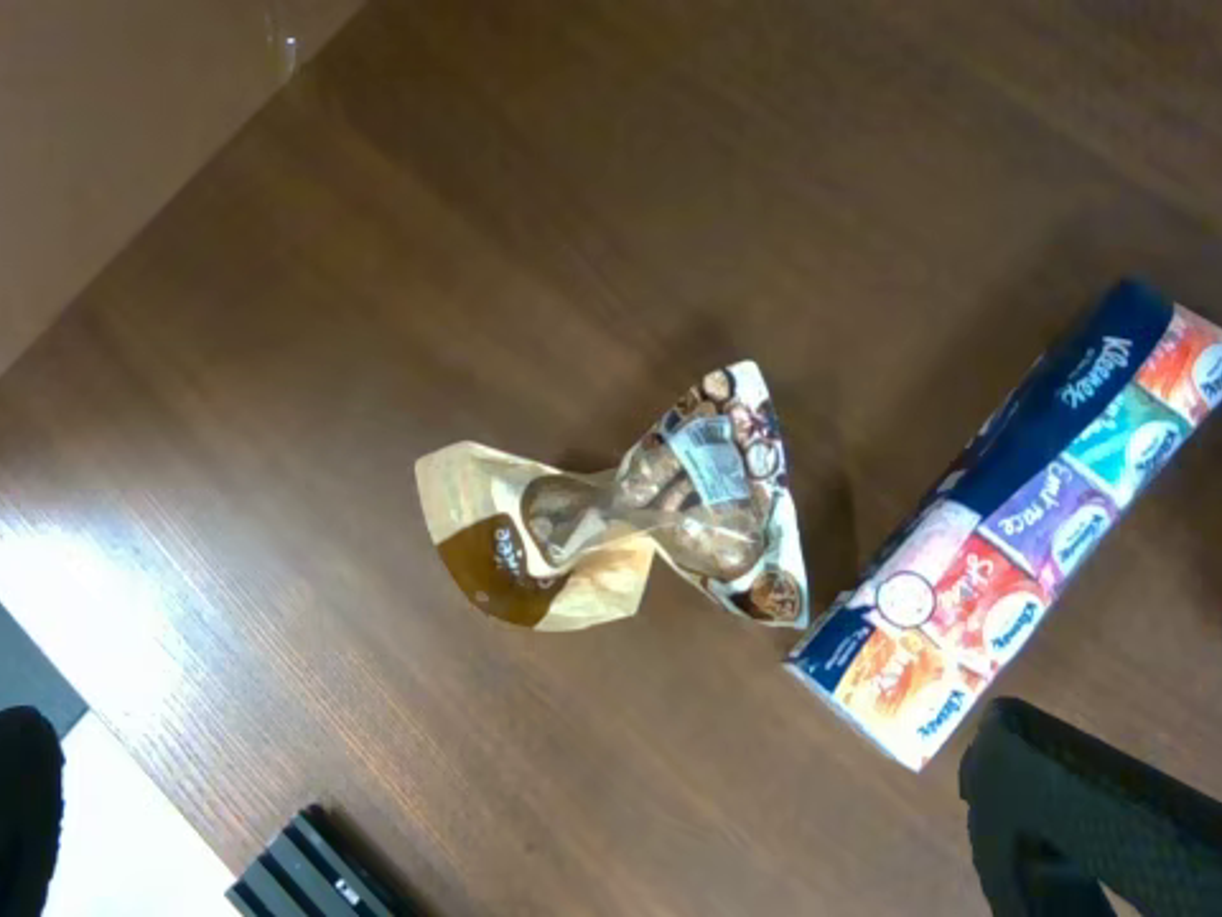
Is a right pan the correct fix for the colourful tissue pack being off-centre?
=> yes
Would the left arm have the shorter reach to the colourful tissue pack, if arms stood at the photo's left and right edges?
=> no
